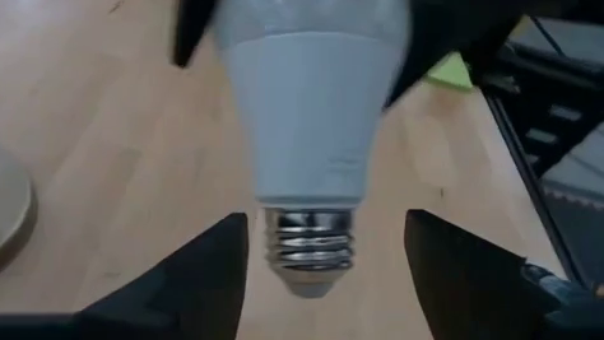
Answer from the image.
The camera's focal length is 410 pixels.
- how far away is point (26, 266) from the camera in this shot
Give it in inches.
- 8.2 inches.
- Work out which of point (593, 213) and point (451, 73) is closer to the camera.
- Point (451, 73).
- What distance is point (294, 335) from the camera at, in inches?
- 9.1 inches.
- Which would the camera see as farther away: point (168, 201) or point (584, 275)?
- Point (584, 275).
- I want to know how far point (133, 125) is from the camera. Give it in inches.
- 11.7 inches.
